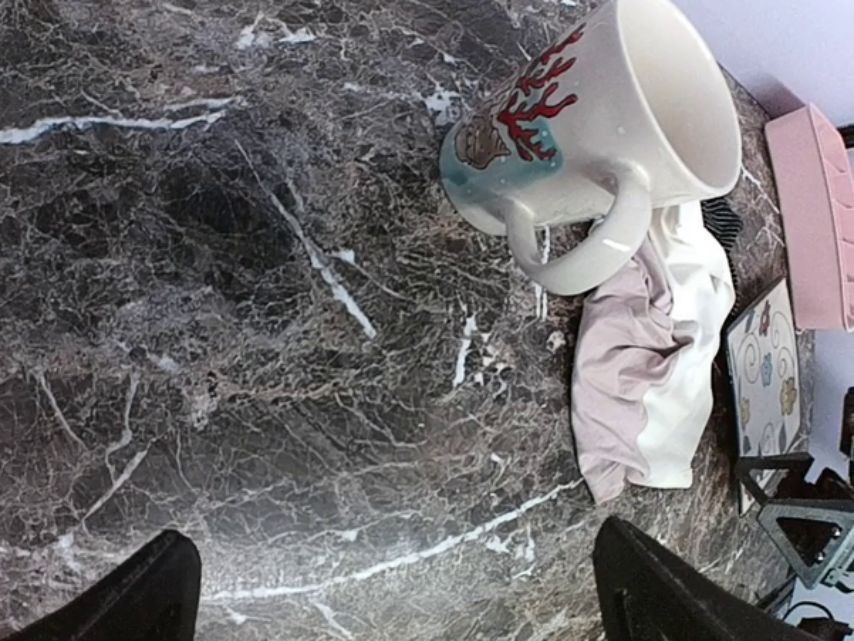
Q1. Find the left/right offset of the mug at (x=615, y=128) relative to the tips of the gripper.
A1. Right by 7.7 cm

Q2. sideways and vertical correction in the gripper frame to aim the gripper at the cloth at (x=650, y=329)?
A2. Right by 16.3 cm; down by 4.2 cm

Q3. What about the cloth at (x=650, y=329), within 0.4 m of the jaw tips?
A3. Yes

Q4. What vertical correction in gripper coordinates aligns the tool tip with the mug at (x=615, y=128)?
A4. Up by 8.1 cm

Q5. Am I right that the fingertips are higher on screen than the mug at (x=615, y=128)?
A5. No

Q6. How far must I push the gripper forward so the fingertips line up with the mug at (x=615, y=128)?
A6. 10.0 cm

